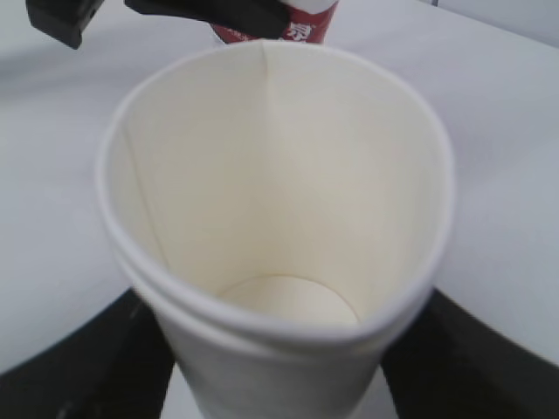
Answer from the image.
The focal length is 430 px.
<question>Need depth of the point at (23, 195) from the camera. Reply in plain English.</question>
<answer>Around 25.8 cm.</answer>
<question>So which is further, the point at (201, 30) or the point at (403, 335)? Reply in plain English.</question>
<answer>It's the point at (201, 30).</answer>
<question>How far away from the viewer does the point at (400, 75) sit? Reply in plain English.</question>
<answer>Roughly 35.5 cm.</answer>
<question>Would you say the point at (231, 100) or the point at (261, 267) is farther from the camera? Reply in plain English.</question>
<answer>My answer is the point at (261, 267).</answer>
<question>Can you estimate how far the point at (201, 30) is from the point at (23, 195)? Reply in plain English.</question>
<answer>~26.7 cm</answer>
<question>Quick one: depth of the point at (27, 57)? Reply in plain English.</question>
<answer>Estimated at 41.9 cm.</answer>
